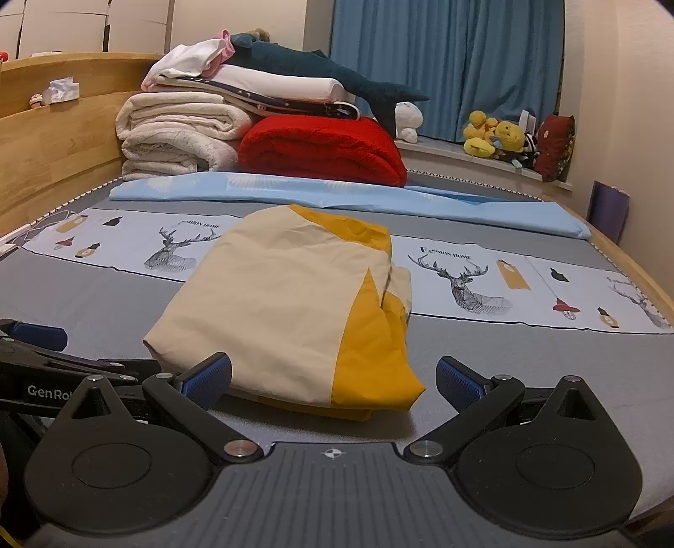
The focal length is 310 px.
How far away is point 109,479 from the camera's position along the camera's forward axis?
3.8 cm

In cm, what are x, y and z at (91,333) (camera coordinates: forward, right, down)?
(36.7, -37.1, 7.6)

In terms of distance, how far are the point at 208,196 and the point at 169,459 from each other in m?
0.97

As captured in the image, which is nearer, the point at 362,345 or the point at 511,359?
the point at 362,345

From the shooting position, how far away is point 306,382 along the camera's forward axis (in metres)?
0.27

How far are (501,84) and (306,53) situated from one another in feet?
4.72

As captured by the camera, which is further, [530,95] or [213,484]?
[530,95]

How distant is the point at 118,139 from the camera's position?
1.02 metres

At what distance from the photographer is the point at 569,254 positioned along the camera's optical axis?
2.526ft

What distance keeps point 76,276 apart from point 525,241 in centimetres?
115.4

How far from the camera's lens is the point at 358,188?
95.8 centimetres

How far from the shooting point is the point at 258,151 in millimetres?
954

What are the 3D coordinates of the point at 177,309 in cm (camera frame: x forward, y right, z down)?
(31.4, -17.3, 2.9)

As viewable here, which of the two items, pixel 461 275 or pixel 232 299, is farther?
pixel 461 275

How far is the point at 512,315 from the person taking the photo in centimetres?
49.3

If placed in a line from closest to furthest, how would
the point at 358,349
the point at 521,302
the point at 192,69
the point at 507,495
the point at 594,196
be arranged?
the point at 507,495 < the point at 358,349 < the point at 521,302 < the point at 192,69 < the point at 594,196

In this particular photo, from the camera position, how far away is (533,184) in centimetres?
131.3

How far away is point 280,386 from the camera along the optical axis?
0.27 m

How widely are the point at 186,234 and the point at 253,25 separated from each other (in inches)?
49.32

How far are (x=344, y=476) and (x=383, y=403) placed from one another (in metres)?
0.22

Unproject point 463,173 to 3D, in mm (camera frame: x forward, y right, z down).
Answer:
(1366, 606, -523)

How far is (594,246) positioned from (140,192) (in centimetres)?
162.3

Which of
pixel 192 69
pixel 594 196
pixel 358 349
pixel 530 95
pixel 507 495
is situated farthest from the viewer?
pixel 530 95
